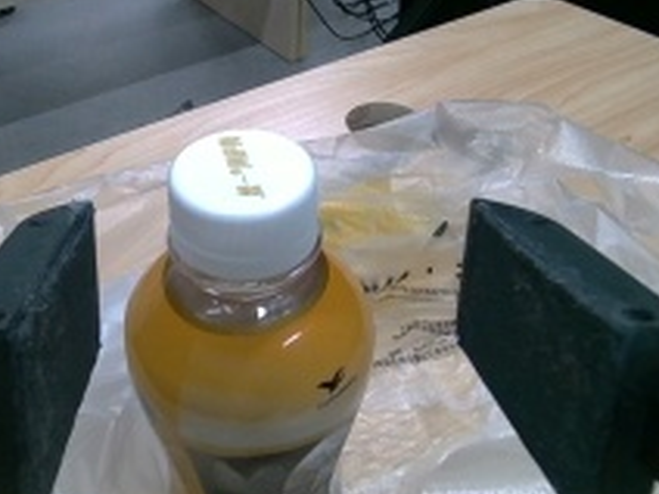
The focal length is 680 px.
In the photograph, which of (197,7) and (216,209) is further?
(197,7)

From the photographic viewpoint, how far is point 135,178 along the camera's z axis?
264 mm

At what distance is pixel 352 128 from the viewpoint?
44.3 centimetres

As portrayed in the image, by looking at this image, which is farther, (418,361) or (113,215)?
(418,361)

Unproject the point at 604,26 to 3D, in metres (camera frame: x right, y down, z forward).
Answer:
(0.213, -0.175, 0.564)

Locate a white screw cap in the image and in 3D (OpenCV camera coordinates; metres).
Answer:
(244,209), at (-0.016, -0.007, 0.123)

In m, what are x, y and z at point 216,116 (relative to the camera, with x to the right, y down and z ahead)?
(-0.077, -0.088, 0.446)

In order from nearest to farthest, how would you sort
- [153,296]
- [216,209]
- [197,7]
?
[216,209]
[153,296]
[197,7]

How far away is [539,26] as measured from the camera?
561 millimetres

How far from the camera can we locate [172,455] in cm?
16.3

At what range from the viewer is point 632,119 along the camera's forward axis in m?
0.47

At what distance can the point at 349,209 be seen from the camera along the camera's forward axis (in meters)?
0.30

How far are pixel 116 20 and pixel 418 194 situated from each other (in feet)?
5.96

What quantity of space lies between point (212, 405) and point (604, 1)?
154.8 centimetres

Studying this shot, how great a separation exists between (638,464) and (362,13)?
5.974 feet

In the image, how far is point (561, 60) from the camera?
521 mm

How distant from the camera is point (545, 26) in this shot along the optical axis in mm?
561

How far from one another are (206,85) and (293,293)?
1.57 m
